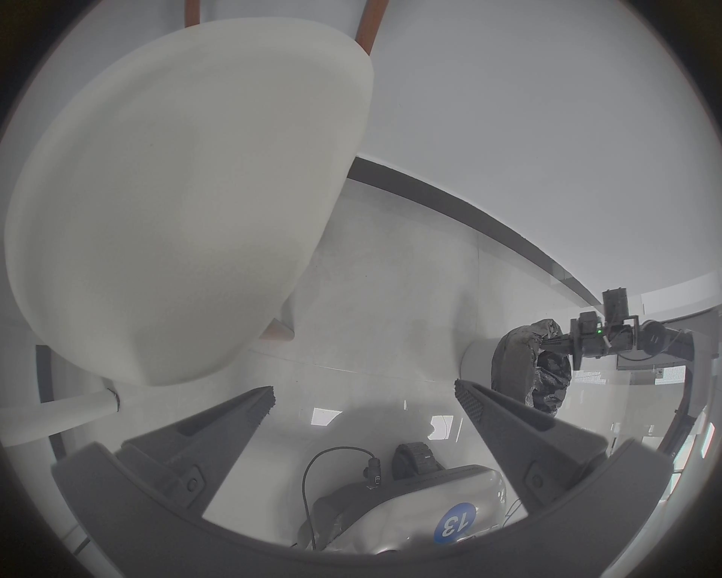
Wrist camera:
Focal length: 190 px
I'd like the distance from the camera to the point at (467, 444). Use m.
0.475m

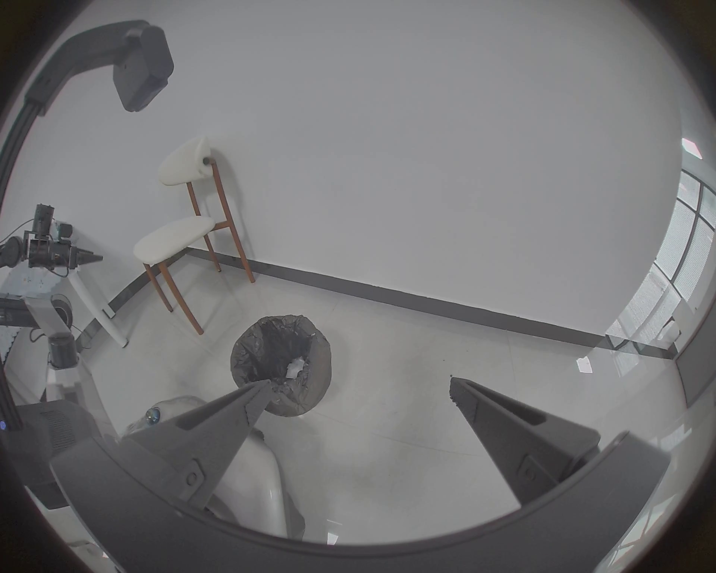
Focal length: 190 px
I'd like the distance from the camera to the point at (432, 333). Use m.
0.734m

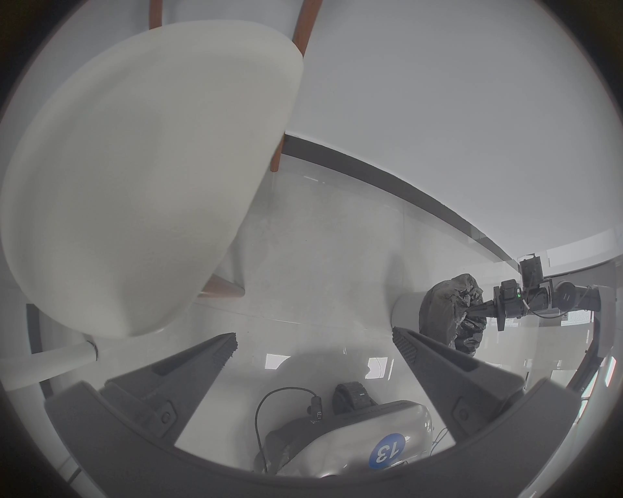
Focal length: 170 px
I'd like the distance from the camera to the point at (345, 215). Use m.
0.556m

